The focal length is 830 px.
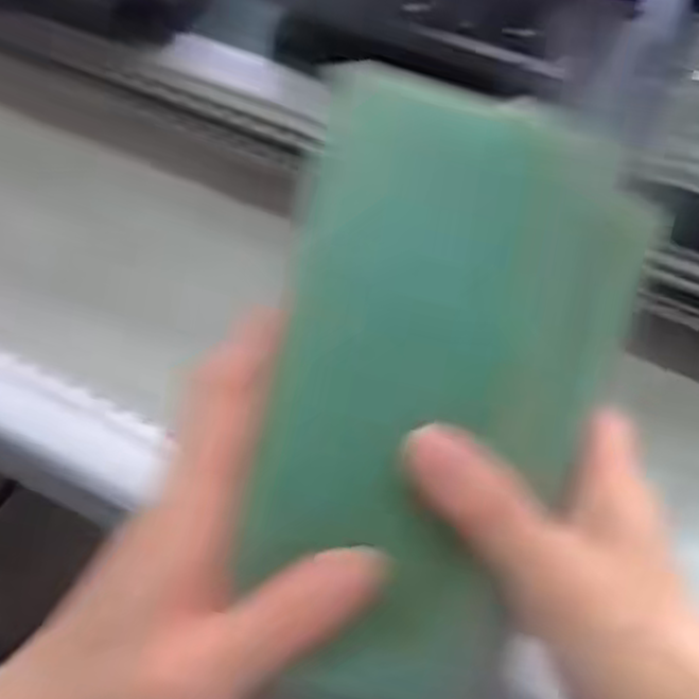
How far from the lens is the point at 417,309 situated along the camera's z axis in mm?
257

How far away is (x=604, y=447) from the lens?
281 millimetres

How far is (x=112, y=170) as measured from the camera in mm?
827

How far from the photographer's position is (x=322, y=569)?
0.238 m

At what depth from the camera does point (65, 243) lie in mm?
818

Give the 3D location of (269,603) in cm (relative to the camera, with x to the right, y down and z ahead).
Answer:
(-2.0, 7.1, 22.6)

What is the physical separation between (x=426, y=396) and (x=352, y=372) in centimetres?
2.4

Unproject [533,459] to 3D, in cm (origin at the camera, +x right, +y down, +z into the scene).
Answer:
(6.2, 3.7, 26.5)

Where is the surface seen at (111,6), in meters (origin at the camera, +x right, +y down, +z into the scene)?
(-0.165, -0.243, 0.669)

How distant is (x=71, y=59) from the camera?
78.0 centimetres

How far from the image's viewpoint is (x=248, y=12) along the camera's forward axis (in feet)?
2.150

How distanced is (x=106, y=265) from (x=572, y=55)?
48.7cm

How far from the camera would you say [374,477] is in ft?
0.834

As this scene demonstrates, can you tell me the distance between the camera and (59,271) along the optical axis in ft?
2.695
